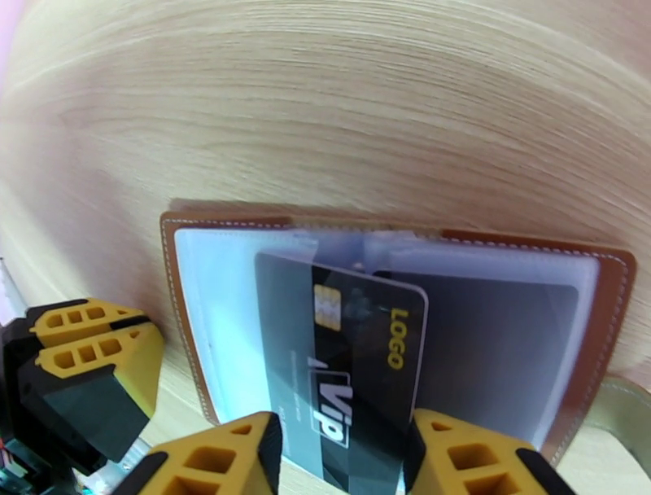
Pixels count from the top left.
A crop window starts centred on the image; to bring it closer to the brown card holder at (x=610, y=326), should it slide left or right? right
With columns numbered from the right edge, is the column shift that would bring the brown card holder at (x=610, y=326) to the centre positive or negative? positive
